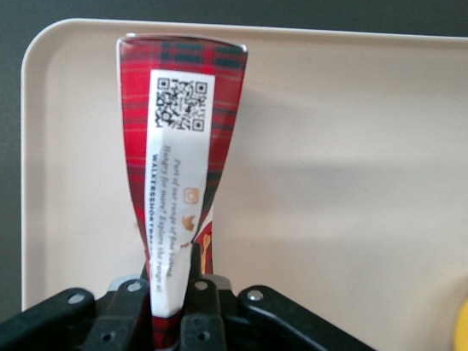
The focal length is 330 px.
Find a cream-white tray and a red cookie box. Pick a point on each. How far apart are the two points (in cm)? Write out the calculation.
Cream-white tray: pixel (332, 155), depth ≈ 23.1 cm
Red cookie box: pixel (181, 137), depth ≈ 9.8 cm
Offset across the image ≈ 10.0 cm
Depth offset = 23.1 − 9.8 = 13.3 cm
Straight-line distance = √(offset across the image² + depth offset²) = √(10.0² + 13.3²) = 16.6 cm
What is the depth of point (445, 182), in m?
0.238
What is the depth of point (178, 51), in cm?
9.7
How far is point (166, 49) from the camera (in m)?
0.097
